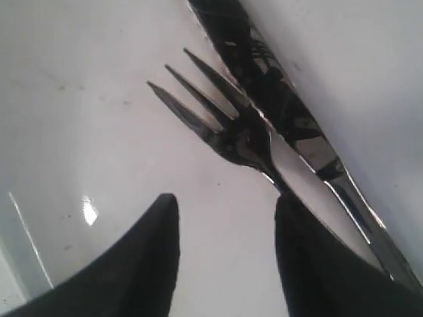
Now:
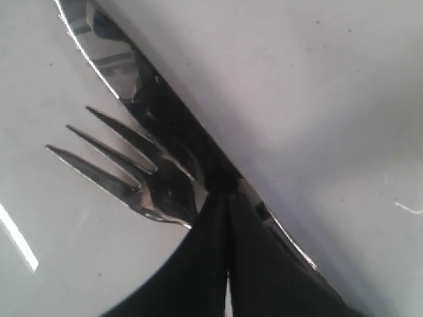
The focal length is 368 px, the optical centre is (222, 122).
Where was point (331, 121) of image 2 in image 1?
out of view
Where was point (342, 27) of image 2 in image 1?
out of view
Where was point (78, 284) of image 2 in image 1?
[192, 193]
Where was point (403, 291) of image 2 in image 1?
out of view
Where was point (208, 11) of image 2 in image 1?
out of view
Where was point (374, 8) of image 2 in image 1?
out of view
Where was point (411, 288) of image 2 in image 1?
out of view
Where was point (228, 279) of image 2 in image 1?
on the gripper
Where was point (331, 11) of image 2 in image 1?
out of view
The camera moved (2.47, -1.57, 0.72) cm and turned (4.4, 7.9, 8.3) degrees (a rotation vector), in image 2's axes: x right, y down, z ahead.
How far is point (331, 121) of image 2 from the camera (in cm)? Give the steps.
In image 1: out of view, so can't triangulate
Estimated depth ≈ 13.9 cm
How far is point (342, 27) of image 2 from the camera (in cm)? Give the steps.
In image 1: out of view, so can't triangulate
Estimated depth ≈ 13.3 cm
